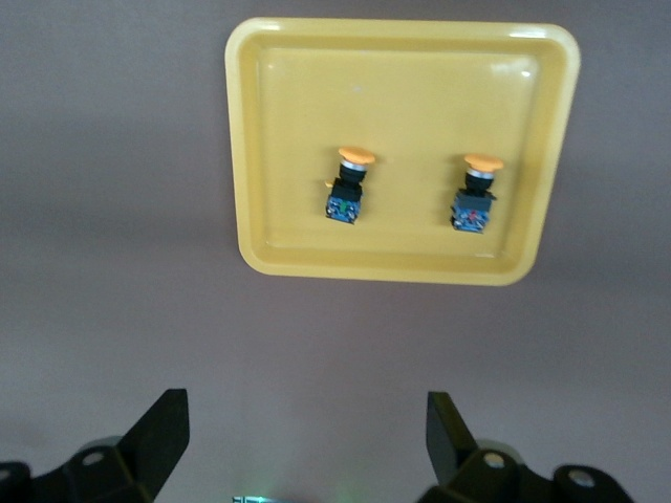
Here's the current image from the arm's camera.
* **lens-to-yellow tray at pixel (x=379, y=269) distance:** 46.9 centimeters
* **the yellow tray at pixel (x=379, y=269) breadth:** 33.6 centimeters
